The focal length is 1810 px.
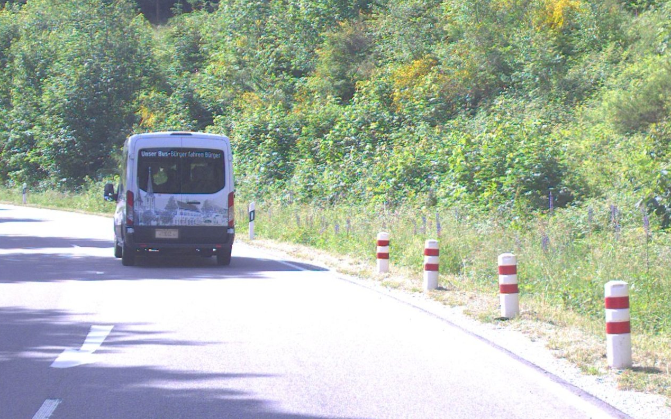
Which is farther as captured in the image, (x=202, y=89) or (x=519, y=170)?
(x=202, y=89)

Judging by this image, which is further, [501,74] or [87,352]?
[501,74]

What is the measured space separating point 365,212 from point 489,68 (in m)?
10.4

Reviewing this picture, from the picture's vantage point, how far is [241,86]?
77456mm

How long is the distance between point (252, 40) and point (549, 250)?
4718cm

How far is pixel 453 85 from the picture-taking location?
5478cm

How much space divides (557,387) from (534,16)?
41047mm

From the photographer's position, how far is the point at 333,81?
6714cm

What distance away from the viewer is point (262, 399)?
43.1 ft

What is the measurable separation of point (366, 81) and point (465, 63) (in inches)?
368

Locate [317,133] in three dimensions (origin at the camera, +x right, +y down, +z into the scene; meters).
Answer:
(-0.62, -2.60, 62.95)

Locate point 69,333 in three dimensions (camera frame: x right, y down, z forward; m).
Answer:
(-2.77, 1.28, 18.89)

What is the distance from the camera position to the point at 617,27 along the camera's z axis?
54703 millimetres

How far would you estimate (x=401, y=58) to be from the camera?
64554 millimetres

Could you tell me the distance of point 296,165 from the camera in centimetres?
6302

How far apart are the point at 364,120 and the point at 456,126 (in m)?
10.9

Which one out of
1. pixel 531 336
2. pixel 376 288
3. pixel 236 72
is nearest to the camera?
pixel 531 336

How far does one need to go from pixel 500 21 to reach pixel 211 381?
39343 mm

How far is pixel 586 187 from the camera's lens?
3495 cm

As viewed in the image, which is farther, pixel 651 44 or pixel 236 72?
pixel 236 72

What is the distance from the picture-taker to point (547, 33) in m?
51.9

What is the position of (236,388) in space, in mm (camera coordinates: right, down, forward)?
(-754, 1359, 13876)

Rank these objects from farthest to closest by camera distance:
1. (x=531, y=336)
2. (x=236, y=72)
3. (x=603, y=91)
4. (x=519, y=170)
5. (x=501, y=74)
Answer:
(x=236, y=72)
(x=501, y=74)
(x=603, y=91)
(x=519, y=170)
(x=531, y=336)
